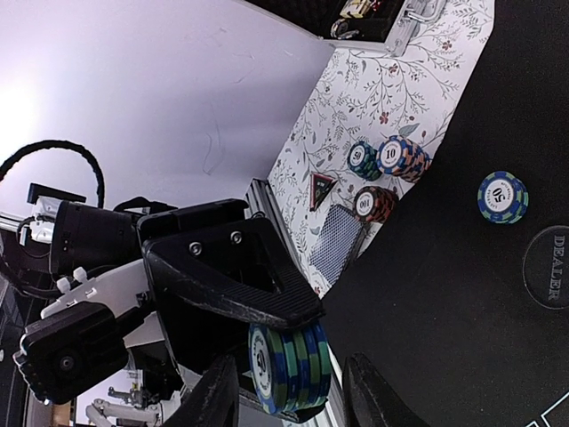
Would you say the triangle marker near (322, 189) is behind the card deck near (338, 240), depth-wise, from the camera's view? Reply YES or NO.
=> YES.
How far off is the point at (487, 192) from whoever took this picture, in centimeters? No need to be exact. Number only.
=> 21
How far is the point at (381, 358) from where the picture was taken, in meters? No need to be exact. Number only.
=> 0.28
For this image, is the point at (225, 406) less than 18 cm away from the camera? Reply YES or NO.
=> YES.
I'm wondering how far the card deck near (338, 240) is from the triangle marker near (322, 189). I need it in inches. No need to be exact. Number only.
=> 4
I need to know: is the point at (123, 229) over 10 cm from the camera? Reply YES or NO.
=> YES.
